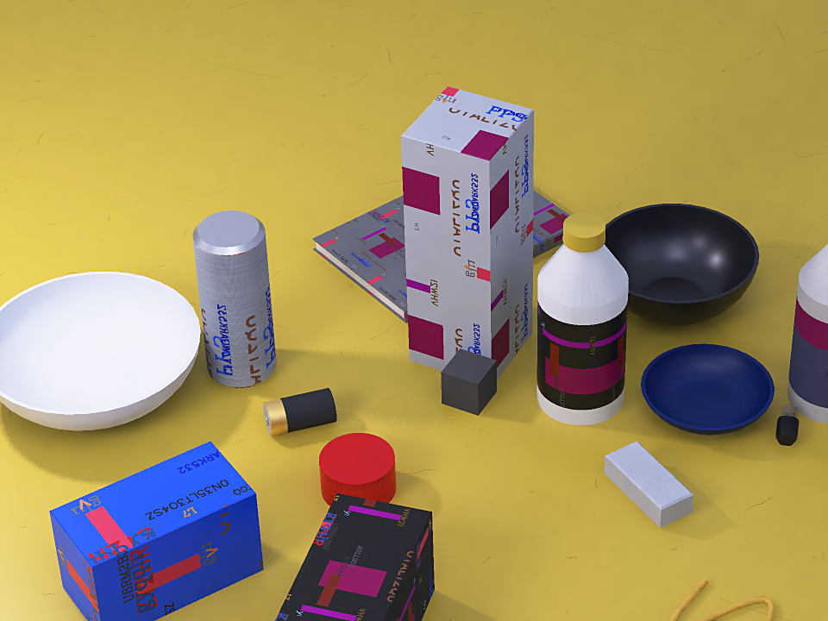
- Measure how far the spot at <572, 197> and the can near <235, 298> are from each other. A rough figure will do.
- roughly 0.4 meters
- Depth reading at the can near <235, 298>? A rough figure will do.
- roughly 1.7 meters
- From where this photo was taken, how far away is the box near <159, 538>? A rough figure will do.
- roughly 1.5 meters
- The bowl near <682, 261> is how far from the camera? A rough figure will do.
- roughly 1.8 meters
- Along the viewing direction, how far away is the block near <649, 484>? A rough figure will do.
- roughly 1.6 meters
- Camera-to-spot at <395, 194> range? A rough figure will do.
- roughly 1.9 meters
